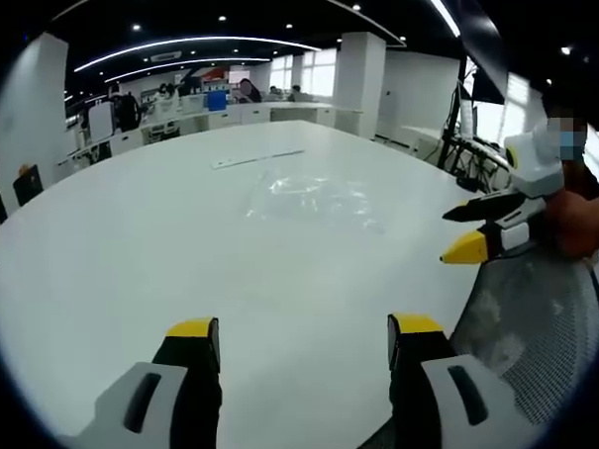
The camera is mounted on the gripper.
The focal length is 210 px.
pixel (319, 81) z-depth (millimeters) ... 4815
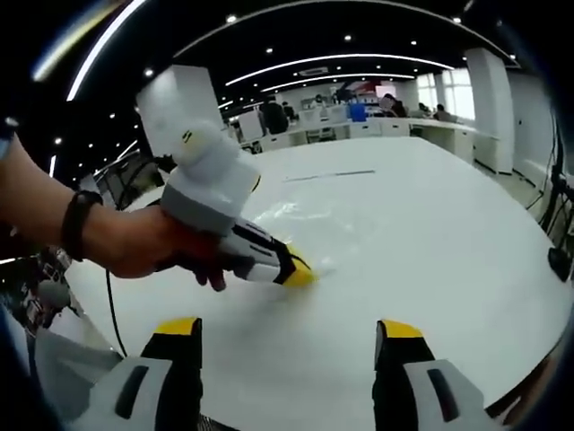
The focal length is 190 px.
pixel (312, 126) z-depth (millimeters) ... 2128
